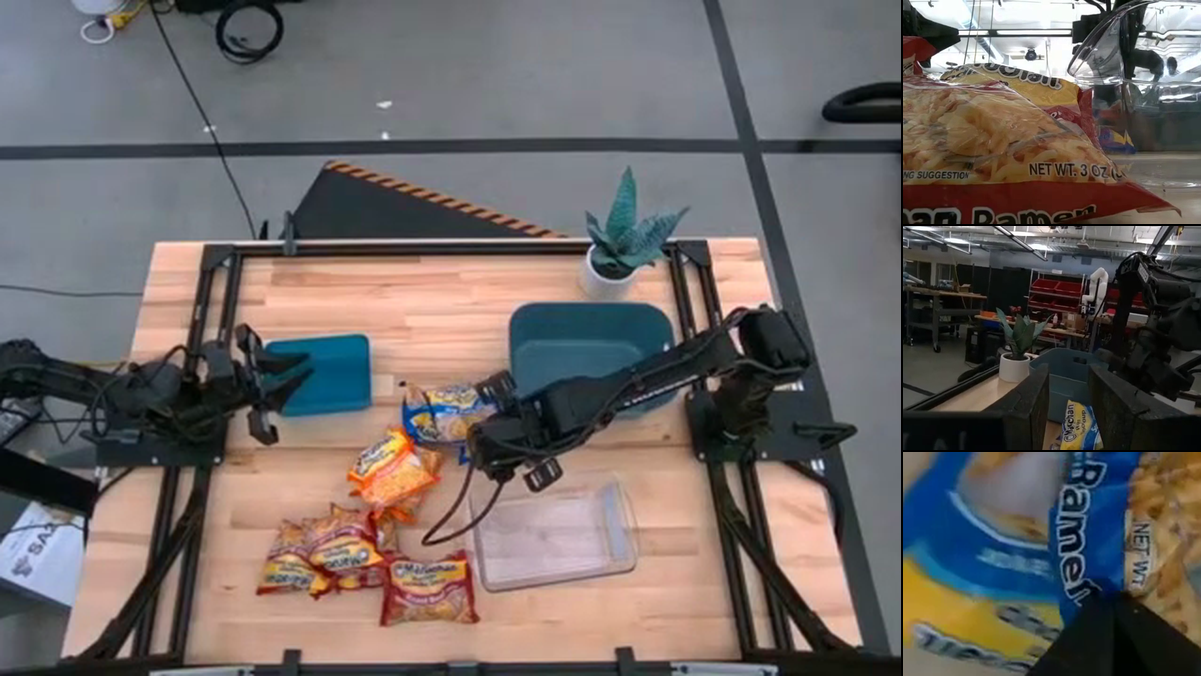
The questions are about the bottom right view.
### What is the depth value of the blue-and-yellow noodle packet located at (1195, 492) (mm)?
Depth: 122 millimetres.

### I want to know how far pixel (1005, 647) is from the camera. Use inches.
I'd say 5.8 inches.

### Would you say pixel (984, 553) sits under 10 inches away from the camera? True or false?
True

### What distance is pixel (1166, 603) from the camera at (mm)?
Maybe 122 millimetres.

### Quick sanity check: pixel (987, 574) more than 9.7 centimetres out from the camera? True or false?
True

